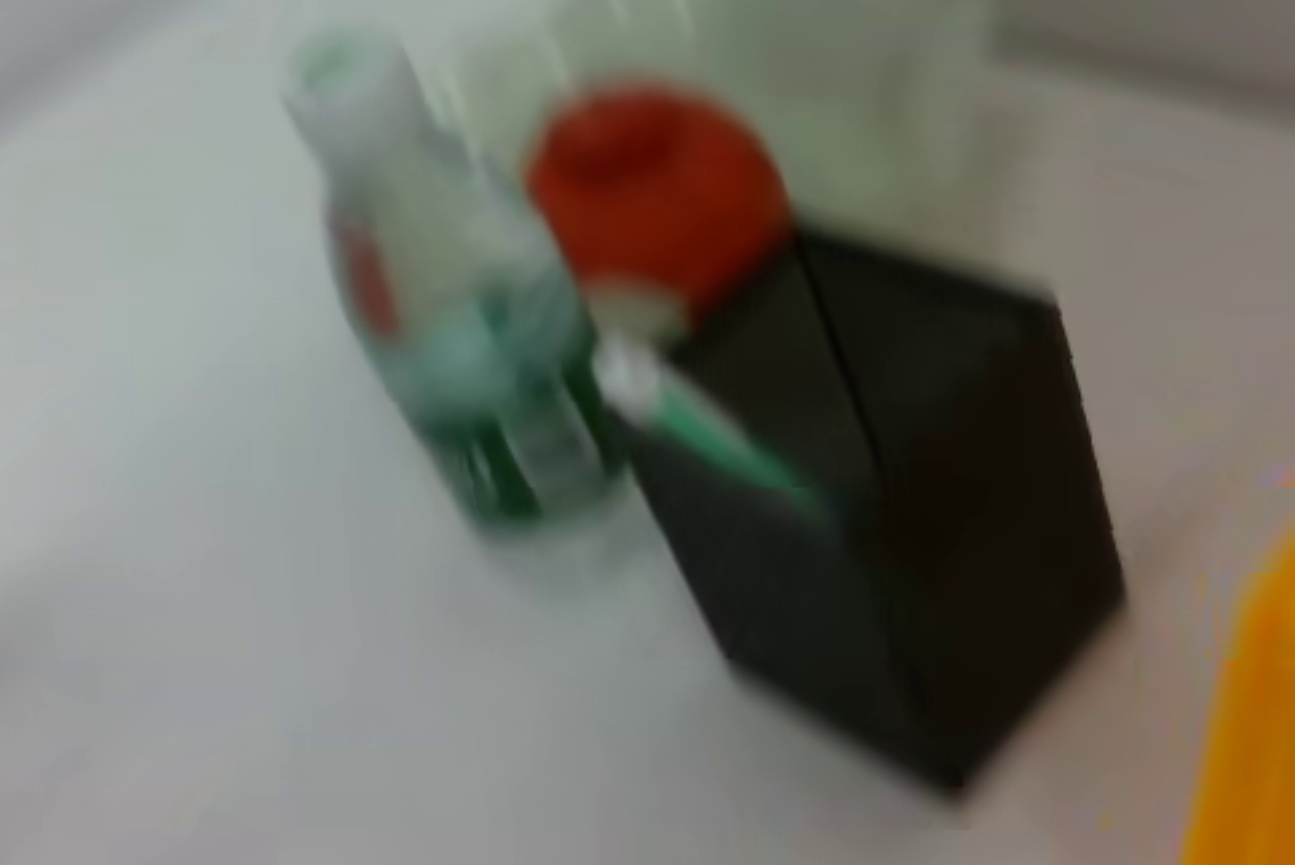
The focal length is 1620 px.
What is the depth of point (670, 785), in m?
0.41
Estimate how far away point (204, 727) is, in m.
0.49
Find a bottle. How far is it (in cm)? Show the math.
Location: (464, 311)
Opposite edges: (352, 320), (543, 224)
Apparent span = sqrt((543 - 352)^2 + (320 - 224)^2) = 214 px
Physical span: about 5.6 cm
Depth = focal length * physical span / apparent span = 1620 * 5.6 / 214 = 42.4 cm
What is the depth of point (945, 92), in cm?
53.4
